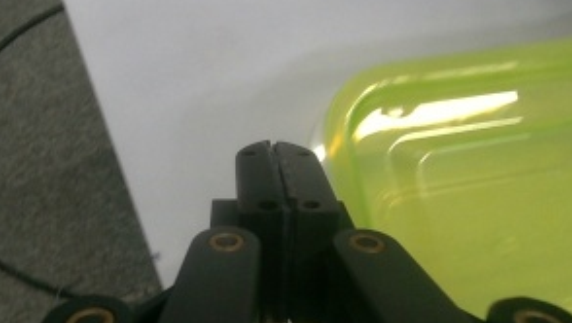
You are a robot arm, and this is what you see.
camera to the point at 109,277 longer than camera to the point at 464,123? Write 1 for yes and 0 for no. 1
Quick check: how far is the point at 286,12 from the point at 279,240? 11.8 cm
How distant is the point at 464,123 from the point at 109,277? 81.4 cm
Is it the point at 28,6 or the point at 286,12 that's closer to the camera? the point at 286,12
So how far away from us is the point at 279,240 in this picture? 8.5 cm
What's the distance from my viewpoint to the point at 113,28? 16.3 cm
